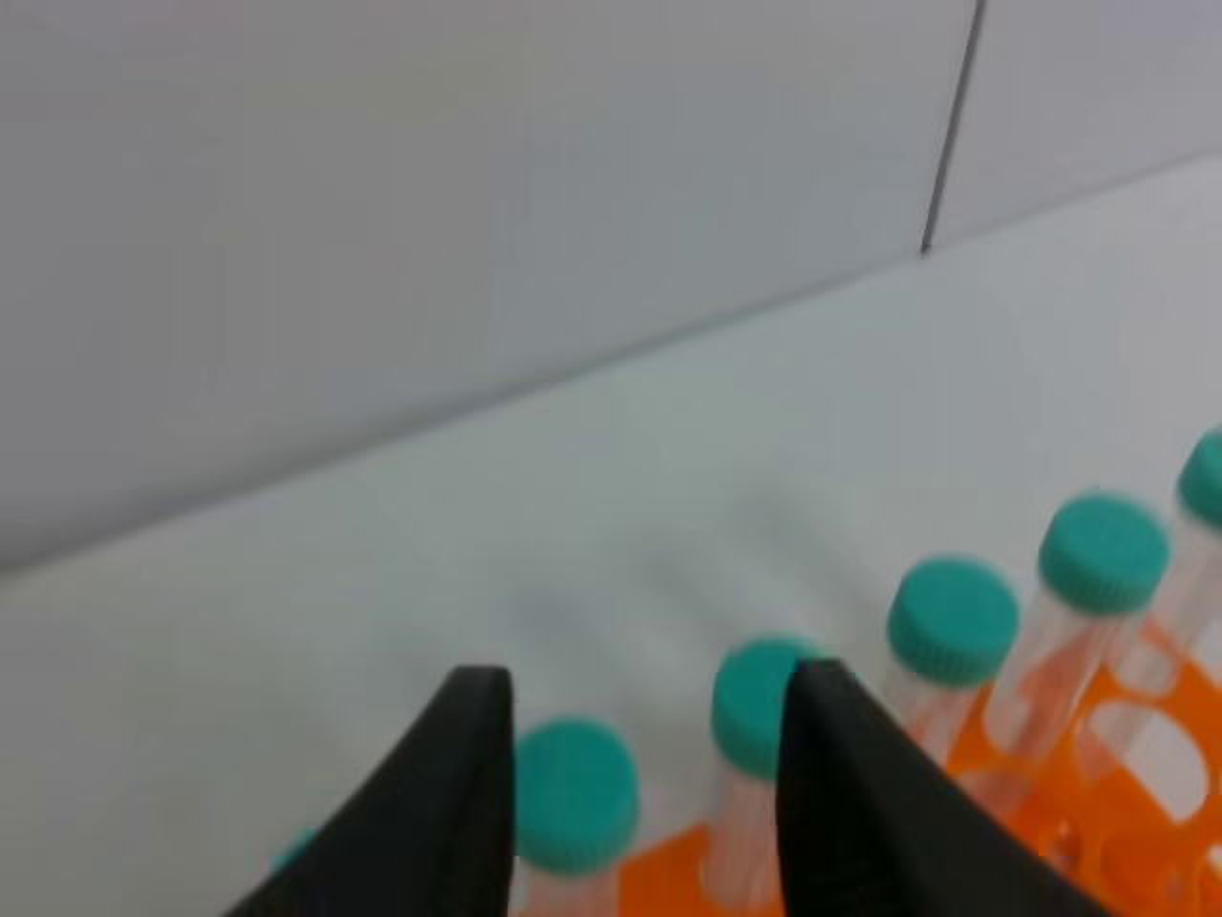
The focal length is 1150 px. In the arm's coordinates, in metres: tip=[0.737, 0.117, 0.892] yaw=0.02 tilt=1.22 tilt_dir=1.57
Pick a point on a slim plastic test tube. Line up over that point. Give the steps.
Slim plastic test tube: pixel (571, 810)
Where the gripper would land: below the picture
Offset right in the picture ≈ -0.007 m
Offset up in the picture ≈ 0.025 m
Picture right, in the arm's axes = (cos(yaw), sin(yaw)) = (cos(0.02), sin(0.02)) = (1.000, 0.020)
Picture up, in the arm's axes = (-sin(yaw), cos(yaw)) = (-0.020, 1.000)
Move = offset right · picture right + offset up · picture up = -0.007 · (1.000, 0.020) + 0.025 · (-0.020, 1.000) = (-0.007, 0.025) m
Goal = tip + move = (0.737, 0.117) + (-0.007, 0.025) = (0.730, 0.142) m
Length of the move = √((-0.007)² + 0.025²) = 0.026 m
Lined up already (within 0.02 m)? 0.026 ≥ 0.02, so no
